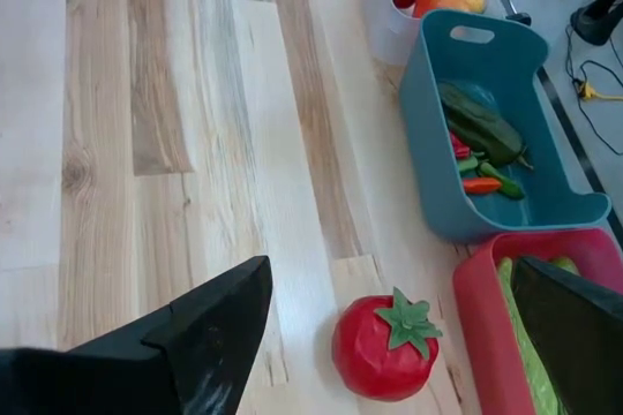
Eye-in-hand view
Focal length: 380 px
Should the camera pan right to bring the teal basket at (x=480, y=52) to the centre of the shot? -> yes
Is the teal basket at (x=480, y=52) closest to the right or left edge of the photo? -> right
Which way must the camera pan, right or left, for the green calyx to leave the frame without ever passing the middle? -> left
Is the green calyx most distant from the left or right edge of the photo? -> left
